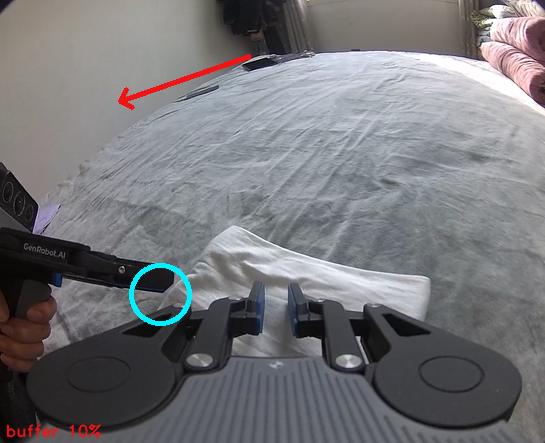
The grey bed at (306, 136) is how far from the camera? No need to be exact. around 0.4 meters
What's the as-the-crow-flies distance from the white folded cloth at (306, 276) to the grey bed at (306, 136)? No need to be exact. around 0.3 meters
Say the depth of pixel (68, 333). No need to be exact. around 0.2 meters
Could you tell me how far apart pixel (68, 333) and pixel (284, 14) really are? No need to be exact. around 2.6 meters
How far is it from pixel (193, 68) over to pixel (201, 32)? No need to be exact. around 0.4 meters
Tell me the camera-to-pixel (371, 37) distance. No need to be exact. around 1.6 meters
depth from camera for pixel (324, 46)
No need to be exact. around 1.9 meters
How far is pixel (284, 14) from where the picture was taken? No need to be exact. around 1.7 meters
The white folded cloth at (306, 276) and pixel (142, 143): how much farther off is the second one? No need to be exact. around 0.5 meters
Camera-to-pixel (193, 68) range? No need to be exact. around 1.7 meters
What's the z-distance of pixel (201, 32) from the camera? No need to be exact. around 1.6 meters
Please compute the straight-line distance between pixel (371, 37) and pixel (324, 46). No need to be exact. around 0.5 meters
